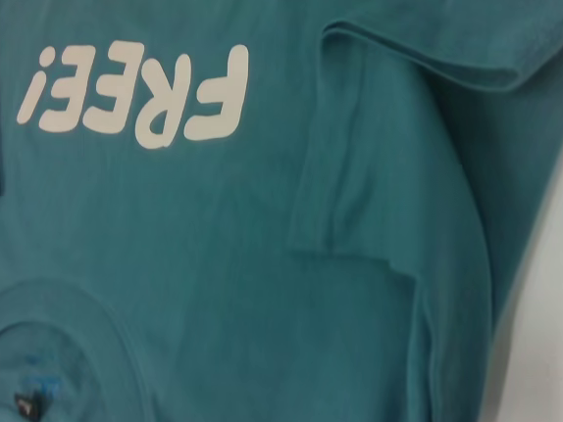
[request] Depth of the shirt at (205, 269) from the viewer? Roughly is fine. Write numbers in words.
[reply] two hundred seventy-four millimetres
[request] Distance from camera: which is greater, the point at (401, 256) or the point at (212, 110)?
[reply] the point at (212, 110)
[request] Compare the depth of the point at (149, 212) and the point at (330, 148). Which is farther?
[reply] the point at (149, 212)
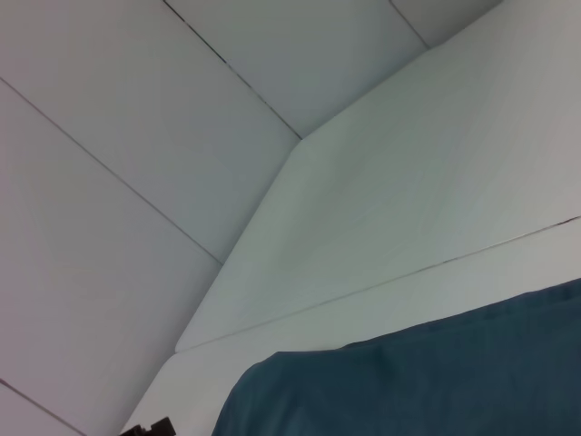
[request] Depth of the shirt at (408, 381) from the viewer? Roughly is fine. Write numbers in words.
[reply] four hundred thirty-one millimetres
[request] Distance from camera: which is greater, the point at (497, 365) or the point at (212, 193)?
[reply] the point at (212, 193)
[request] Compare the depth of the point at (291, 366) and the point at (291, 172). Which is farther?
[reply] the point at (291, 172)
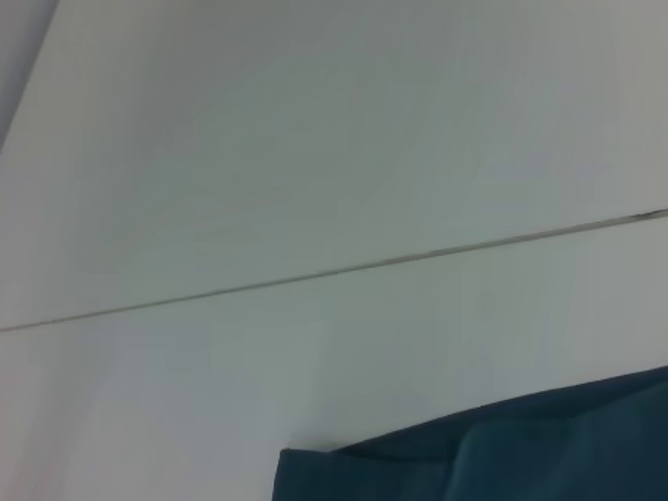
[request] Depth of the point at (564, 170) from the viewer? Roughly is fine. Write numbers in words.
[reply] four hundred fifty-five millimetres
[request] Distance from camera: which is greater, the point at (603, 461) or the point at (48, 69)?
[reply] the point at (48, 69)
[request] Compare the depth of the point at (311, 385) and the point at (76, 54). Which is farther?
[reply] the point at (76, 54)
